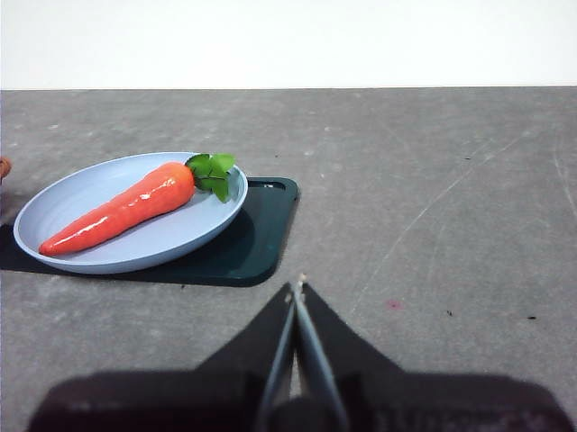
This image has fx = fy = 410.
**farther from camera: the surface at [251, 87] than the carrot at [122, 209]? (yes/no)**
yes

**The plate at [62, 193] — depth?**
395 millimetres

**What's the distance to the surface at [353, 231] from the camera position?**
363 millimetres

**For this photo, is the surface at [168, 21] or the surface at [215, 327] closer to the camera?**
the surface at [215, 327]

